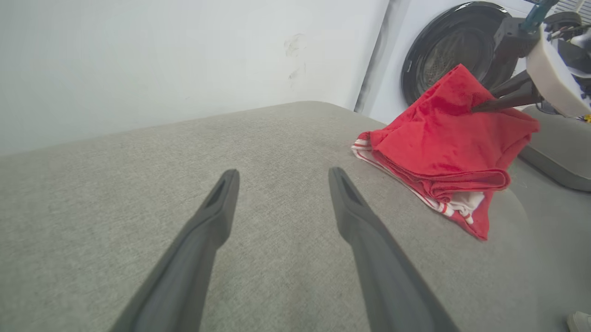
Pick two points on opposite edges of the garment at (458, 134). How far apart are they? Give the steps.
Real size ~ 16.4 cm
Edge pixels: (417, 195), (488, 91)
Size in pixels = sqrt((488 - 417)**2 + (195 - 91)**2) = 126 px
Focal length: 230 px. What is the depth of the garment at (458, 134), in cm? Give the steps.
Depth = focal length * real size / size in pixels = 230 * 16.4 / 126 = 29.9 cm
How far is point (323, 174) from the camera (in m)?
0.286
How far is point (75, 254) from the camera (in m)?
0.148
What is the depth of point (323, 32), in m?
0.758
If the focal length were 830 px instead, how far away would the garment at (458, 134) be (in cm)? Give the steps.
Depth = focal length * real size / size in pixels = 830 * 16.4 / 126 = 108.0 cm
